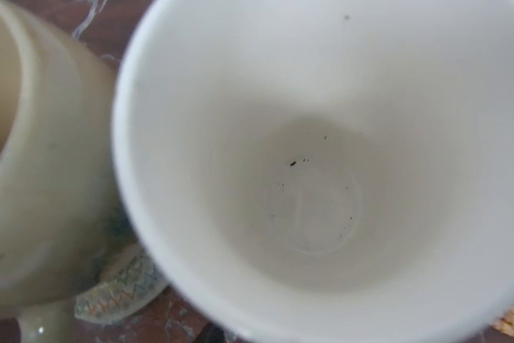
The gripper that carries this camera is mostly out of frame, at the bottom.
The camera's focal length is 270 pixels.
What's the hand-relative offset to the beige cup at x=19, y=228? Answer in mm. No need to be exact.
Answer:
Left by 68mm; up by 48mm; back by 4mm.
